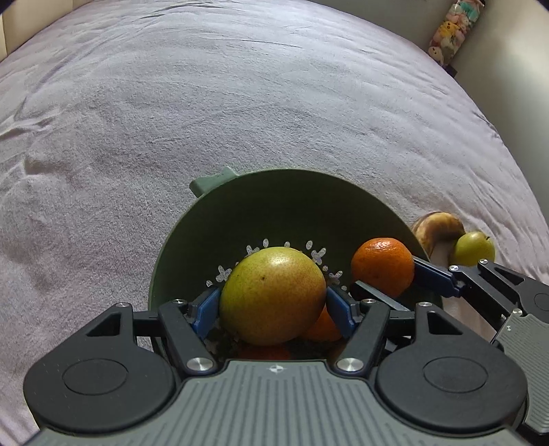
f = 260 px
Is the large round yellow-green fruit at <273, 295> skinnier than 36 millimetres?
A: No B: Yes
A
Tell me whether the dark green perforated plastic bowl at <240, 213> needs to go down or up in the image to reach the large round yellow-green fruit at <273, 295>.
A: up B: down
B
